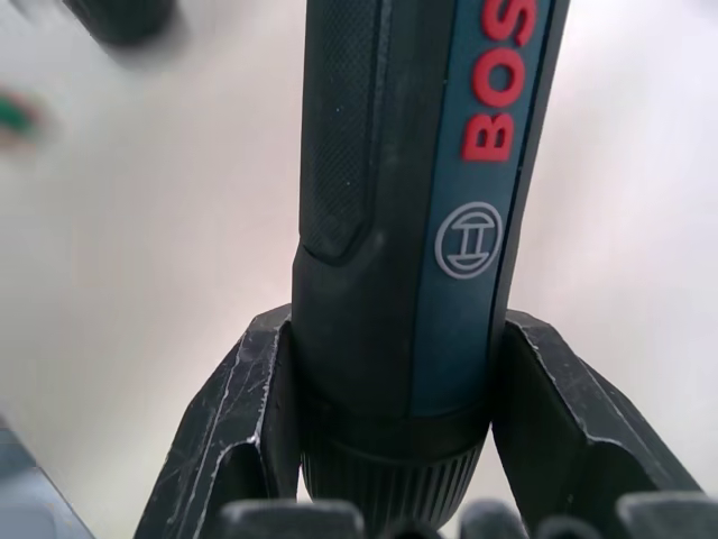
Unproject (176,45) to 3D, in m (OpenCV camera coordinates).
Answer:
(-0.102, -0.123, 0.231)

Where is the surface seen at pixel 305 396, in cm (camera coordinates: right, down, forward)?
(-1.0, 2.1, 7.5)

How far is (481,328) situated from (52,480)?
0.200 meters

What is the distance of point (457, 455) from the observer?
0.241ft

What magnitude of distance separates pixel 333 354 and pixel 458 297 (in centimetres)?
2.1

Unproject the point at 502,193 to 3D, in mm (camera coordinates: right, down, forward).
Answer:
(19, -11, 60)

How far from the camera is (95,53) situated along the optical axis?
230 millimetres

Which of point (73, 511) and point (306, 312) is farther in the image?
point (73, 511)

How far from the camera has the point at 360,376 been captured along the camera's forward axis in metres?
0.067

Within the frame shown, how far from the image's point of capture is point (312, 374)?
2.84 inches

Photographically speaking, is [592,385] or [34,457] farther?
[34,457]

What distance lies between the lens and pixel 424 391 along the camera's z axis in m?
0.067

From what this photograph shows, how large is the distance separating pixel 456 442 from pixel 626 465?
0.025 metres

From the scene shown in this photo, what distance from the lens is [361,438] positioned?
2.77 inches

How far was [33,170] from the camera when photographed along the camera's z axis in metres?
0.213

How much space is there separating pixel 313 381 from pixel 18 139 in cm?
23.6

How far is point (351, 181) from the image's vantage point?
0.192ft

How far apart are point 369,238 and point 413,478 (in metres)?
0.041

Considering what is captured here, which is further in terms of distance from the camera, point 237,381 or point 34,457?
point 34,457

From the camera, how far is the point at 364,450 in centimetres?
7.1

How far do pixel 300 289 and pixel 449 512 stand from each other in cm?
5.2
